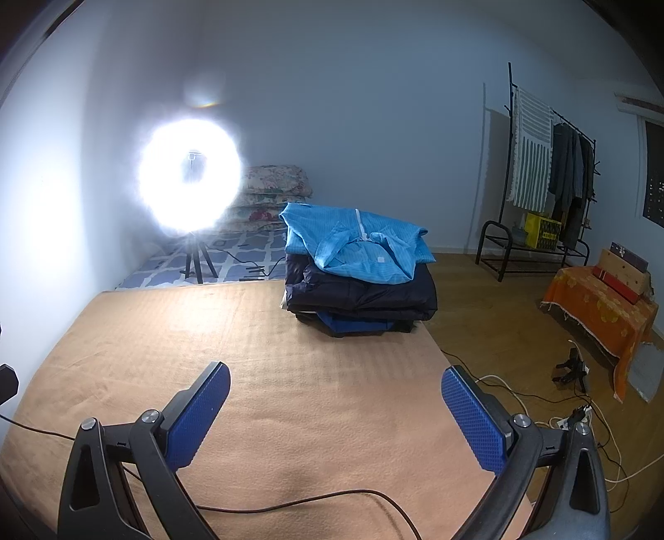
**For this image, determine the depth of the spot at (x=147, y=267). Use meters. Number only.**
0.81

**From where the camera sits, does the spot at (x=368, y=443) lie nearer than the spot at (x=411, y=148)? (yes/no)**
yes

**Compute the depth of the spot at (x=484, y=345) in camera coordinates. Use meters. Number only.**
0.97

